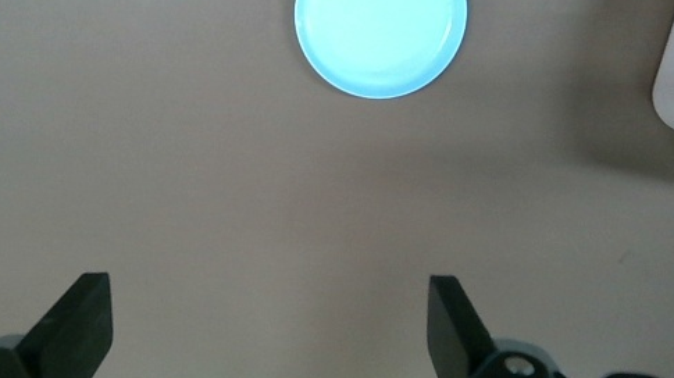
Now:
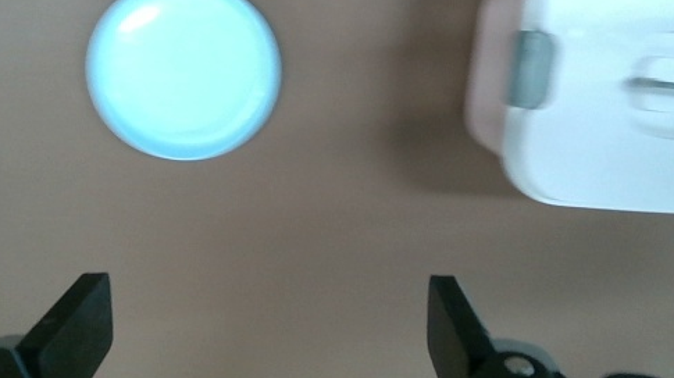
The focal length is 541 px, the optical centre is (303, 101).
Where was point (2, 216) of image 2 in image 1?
[197, 126]
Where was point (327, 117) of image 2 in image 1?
[506, 76]
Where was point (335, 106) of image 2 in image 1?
[516, 66]
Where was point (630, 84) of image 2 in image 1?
out of view
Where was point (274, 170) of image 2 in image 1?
[447, 121]
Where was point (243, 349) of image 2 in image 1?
[390, 288]
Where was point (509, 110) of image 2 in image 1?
out of view
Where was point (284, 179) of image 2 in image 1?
[455, 131]
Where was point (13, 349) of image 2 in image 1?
on the gripper
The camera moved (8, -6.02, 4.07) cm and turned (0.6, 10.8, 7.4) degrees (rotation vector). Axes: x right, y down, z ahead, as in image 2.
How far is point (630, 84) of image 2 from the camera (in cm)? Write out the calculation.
Same point in image 1: out of view, so can't triangulate
Depth by eye ≈ 47.0 cm
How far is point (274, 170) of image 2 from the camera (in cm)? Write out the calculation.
Same point in image 1: (447, 121)
Lens distortion: small
With the camera's turn undone = (447, 121) rotated by (-0.6, -10.8, -7.4) degrees = (344, 114)
Parallax in x = 344 - 274 = 70 px
Pixels from centre = 344 - 303 = 41 px
Depth = (focal length × move right - pixels from centre × move ahead) / parallax = (541 × 8 - 41 × 4.07) / 70 = (4328 - 166.87) / 70 = 4161.13 / 70 = 59.4 cm
